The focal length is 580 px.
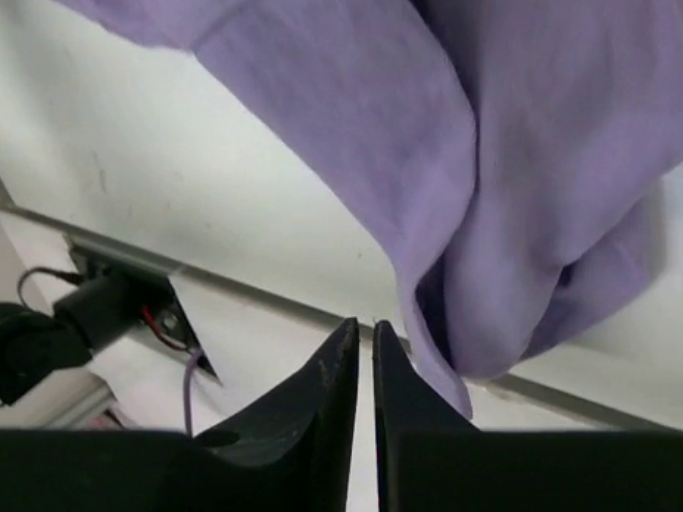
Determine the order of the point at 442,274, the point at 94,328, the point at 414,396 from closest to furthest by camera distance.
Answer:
the point at 414,396 → the point at 442,274 → the point at 94,328

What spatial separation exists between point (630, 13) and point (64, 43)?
395mm

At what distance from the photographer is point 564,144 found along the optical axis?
170 millimetres

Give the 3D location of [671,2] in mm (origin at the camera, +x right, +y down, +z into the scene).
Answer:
(89, -68, 147)

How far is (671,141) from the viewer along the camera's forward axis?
0.520 ft

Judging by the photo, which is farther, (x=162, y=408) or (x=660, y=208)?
(x=162, y=408)

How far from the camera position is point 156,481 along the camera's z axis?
3.3cm

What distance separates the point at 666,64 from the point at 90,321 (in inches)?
19.88

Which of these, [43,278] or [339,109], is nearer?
[339,109]

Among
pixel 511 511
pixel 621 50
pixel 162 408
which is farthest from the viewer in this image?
pixel 162 408

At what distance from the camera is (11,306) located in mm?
515

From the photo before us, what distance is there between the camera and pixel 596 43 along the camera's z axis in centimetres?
15.6

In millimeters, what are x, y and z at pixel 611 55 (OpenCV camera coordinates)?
(76, -57, 156)

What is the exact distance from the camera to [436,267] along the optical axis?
8.00 inches

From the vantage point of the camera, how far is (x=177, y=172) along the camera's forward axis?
0.414 metres

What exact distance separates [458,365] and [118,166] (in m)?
0.352

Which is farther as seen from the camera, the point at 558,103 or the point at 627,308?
the point at 627,308

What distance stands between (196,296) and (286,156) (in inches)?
8.04

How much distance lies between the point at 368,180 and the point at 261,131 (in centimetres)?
14.1

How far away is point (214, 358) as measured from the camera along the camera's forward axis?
0.529 metres

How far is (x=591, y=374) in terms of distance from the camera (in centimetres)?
25.6

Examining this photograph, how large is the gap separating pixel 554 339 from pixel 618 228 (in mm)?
61

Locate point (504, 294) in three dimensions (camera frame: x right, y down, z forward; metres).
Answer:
(0.056, 0.013, 0.196)
